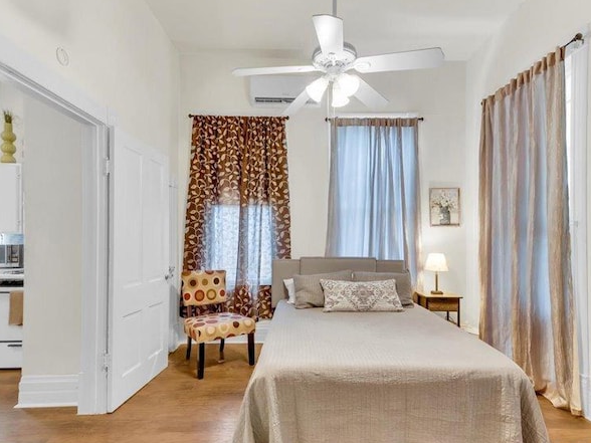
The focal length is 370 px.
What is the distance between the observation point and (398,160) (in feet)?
14.3

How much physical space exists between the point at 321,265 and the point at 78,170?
7.88 ft

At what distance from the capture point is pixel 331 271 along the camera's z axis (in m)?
3.98

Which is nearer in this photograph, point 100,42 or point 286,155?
point 100,42

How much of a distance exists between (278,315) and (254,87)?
268cm

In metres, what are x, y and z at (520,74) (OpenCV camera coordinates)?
(1.96, -1.28, 3.21)

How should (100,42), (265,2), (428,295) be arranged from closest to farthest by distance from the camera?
1. (100,42)
2. (265,2)
3. (428,295)

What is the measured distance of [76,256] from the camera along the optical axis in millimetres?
2827

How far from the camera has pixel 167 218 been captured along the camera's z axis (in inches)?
144

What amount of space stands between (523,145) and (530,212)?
613 mm

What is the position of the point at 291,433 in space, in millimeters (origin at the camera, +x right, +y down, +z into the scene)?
(-18, 1137, 1962)

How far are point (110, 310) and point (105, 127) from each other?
134 cm

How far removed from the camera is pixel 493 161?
3.67 metres

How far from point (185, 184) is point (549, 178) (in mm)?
3617

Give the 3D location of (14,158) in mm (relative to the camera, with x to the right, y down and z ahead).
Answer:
(-2913, -655, 3925)

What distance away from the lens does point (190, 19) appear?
3722 millimetres

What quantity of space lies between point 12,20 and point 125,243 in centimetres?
154

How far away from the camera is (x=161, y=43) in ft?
12.6

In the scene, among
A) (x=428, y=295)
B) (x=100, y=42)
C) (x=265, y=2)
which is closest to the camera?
(x=100, y=42)

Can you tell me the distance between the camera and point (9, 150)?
3.84 m

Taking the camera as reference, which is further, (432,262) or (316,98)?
(432,262)

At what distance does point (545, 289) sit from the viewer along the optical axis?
2.90 meters

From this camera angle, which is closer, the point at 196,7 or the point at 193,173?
the point at 196,7
